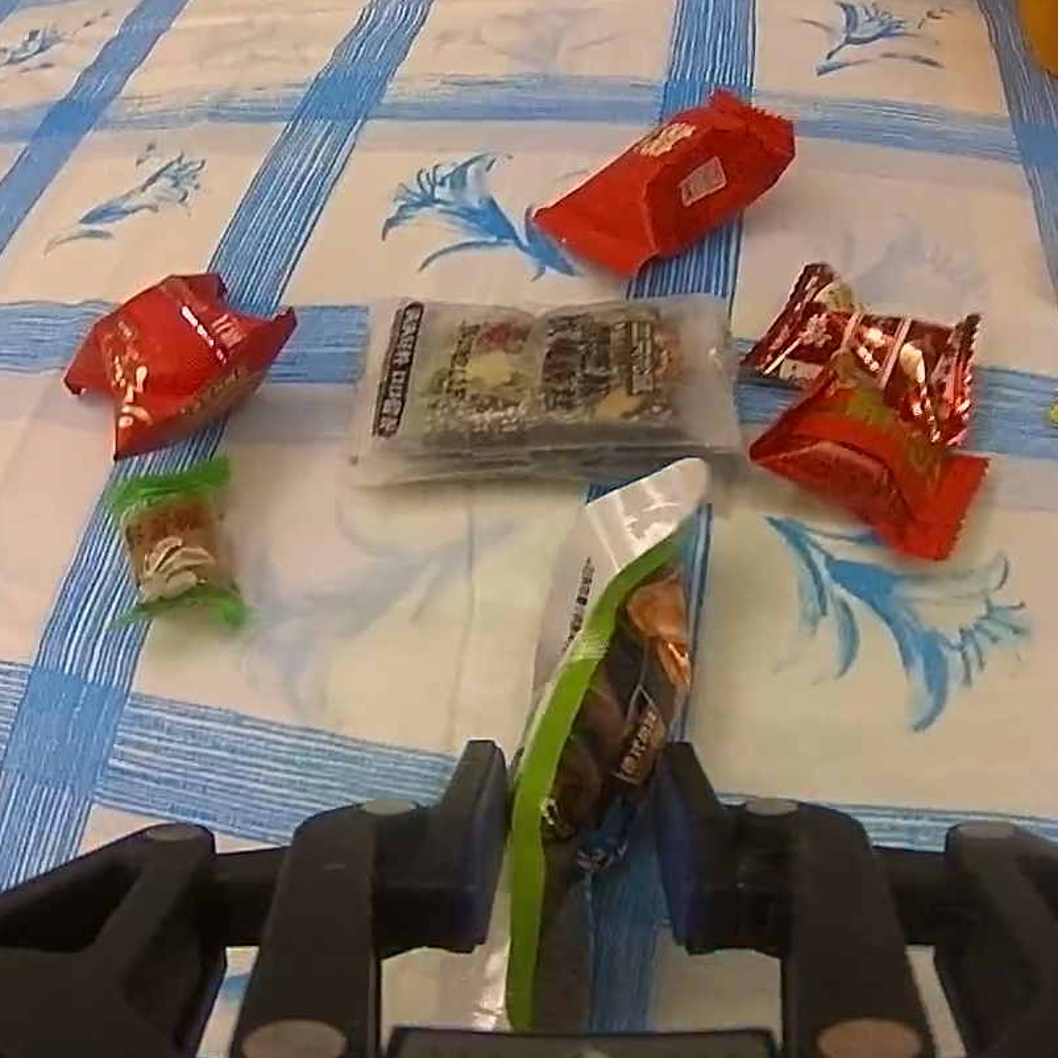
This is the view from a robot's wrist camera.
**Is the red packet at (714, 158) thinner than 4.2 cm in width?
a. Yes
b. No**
a.

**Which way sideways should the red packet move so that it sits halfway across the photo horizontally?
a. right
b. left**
b.

